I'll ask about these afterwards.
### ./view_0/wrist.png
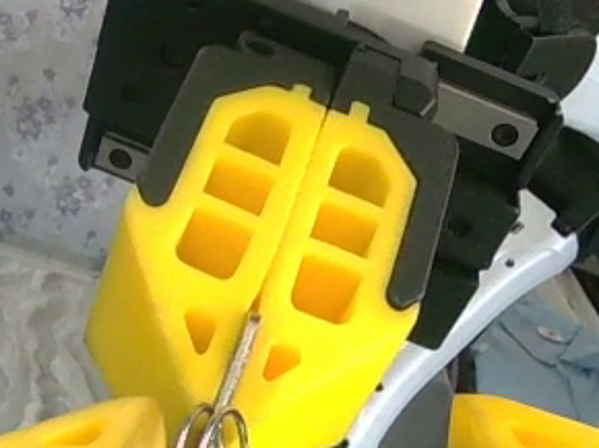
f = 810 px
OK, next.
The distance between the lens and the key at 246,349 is 120 mm.
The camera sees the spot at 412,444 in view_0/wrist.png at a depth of 762 mm.
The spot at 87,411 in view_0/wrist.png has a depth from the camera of 87 mm.
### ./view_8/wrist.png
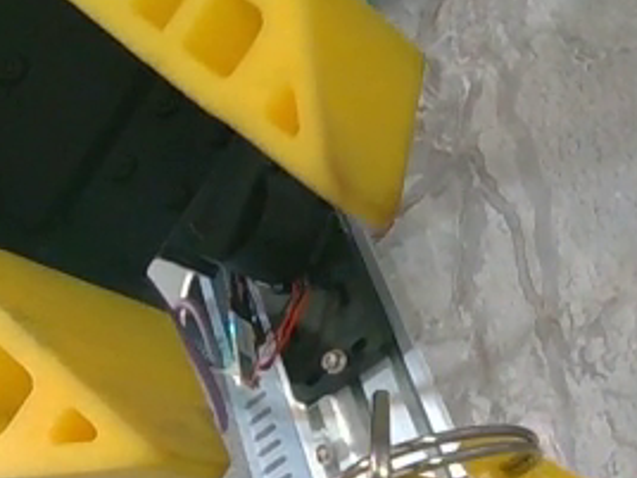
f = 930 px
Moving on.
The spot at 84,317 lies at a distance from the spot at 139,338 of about 12 mm.
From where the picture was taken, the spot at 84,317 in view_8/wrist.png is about 153 mm away.
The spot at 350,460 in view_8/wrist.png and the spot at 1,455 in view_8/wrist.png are 399 mm apart.
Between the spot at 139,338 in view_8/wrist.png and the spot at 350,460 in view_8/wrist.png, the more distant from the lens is the spot at 350,460 in view_8/wrist.png.
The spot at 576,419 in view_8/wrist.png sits 436 mm from the camera.
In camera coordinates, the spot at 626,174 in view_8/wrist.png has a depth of 457 mm.
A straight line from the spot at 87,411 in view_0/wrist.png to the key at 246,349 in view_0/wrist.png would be 36 mm long.
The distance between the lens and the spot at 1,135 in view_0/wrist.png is 746 mm.
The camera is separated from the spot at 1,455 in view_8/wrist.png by 128 mm.
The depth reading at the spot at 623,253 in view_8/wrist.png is 446 mm.
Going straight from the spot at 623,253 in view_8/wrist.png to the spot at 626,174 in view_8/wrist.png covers 41 mm.
